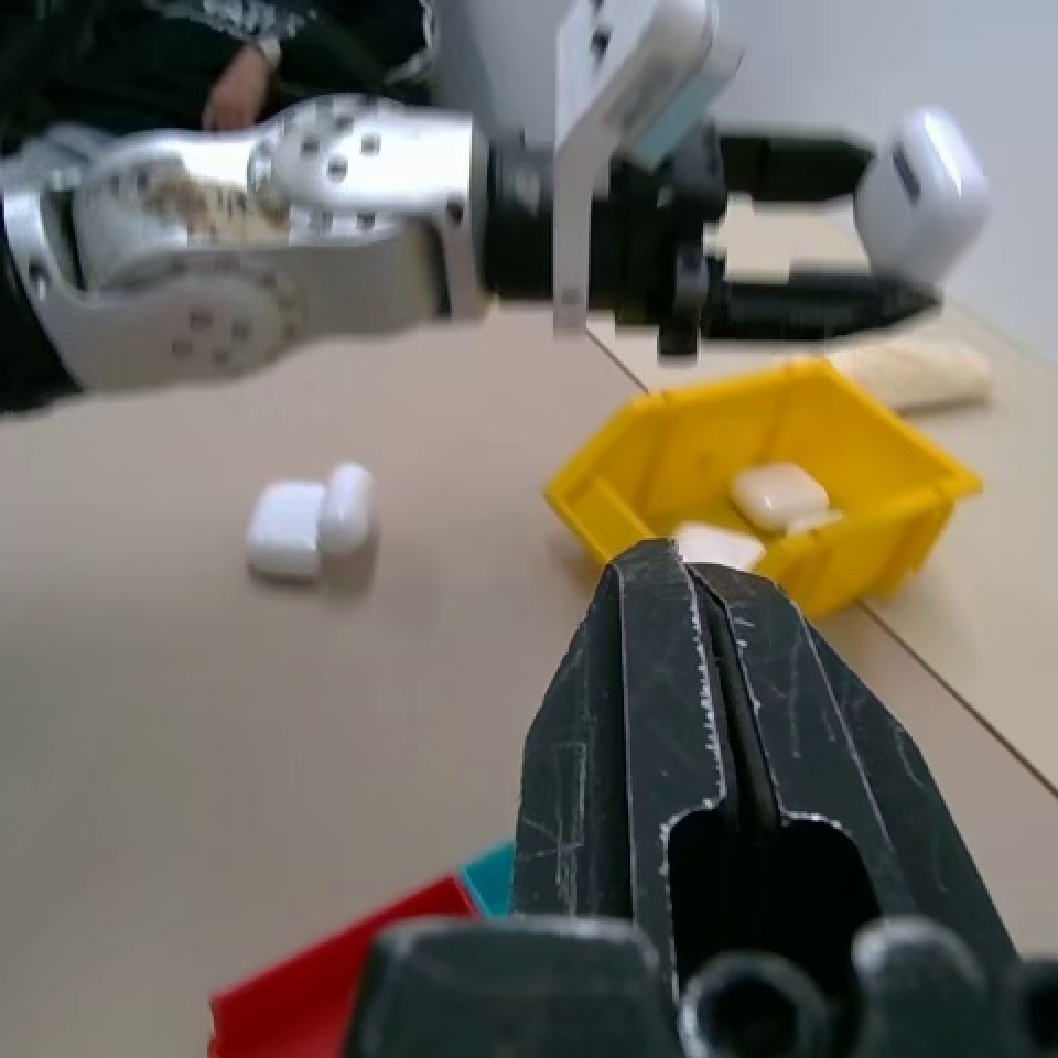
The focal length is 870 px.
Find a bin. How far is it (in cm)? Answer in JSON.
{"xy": [851, 541], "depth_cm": 36.4}
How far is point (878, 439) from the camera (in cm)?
45.0
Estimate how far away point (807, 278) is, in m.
0.27
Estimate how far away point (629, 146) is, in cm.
23.8
